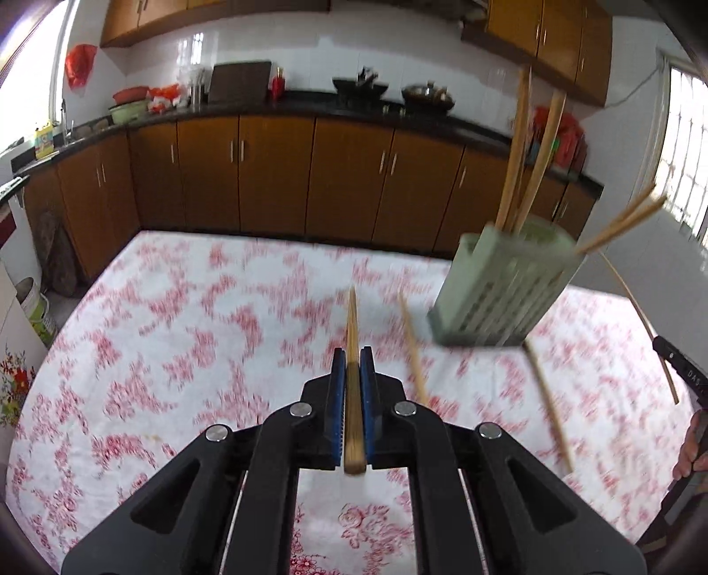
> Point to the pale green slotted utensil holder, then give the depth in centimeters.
(500, 288), 22.1 cm
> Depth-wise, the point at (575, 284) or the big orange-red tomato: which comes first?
There isn't a big orange-red tomato in this view.
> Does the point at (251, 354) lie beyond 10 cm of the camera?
yes
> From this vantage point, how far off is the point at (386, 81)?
135.4 cm
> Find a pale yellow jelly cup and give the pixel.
The camera can't see the pale yellow jelly cup from here.
